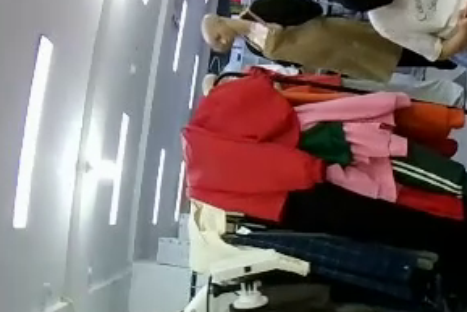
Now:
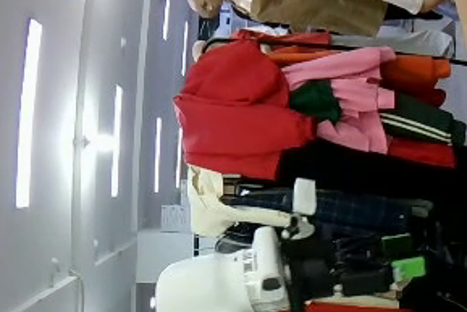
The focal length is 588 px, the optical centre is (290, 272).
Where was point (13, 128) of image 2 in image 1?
[16, 147]
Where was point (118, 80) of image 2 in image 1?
[126, 107]
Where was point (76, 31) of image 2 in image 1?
[87, 54]
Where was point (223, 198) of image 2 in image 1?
[225, 235]
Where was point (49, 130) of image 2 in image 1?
[52, 152]
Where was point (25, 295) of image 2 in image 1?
out of view
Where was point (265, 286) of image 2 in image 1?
moved
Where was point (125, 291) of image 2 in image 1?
out of view
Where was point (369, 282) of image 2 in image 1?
moved
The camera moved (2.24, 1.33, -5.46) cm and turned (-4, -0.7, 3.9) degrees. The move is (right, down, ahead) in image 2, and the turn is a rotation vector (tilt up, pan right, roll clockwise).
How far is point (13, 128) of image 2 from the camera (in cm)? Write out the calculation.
Match in image 1: (16, 147)
Lens distortion: too large to triangulate
Depth ≈ 269.6 cm
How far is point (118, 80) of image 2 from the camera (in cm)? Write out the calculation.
Match in image 1: (126, 107)
Lens distortion: too large to triangulate
Depth ≈ 448.9 cm
